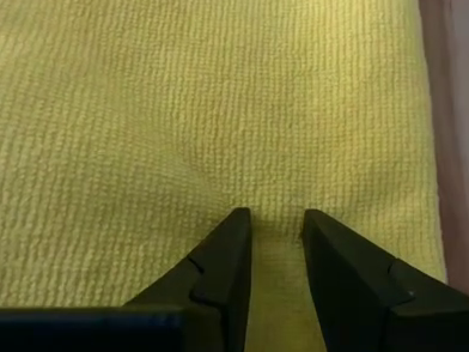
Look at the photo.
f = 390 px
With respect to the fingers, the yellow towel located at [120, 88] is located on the left.
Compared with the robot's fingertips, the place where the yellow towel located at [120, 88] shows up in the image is higher.
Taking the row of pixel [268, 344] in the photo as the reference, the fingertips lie above it.
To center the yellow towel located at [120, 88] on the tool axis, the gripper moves 1.8 in left and 1.5 in up.
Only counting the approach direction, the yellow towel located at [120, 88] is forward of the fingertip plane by 0.4 in.
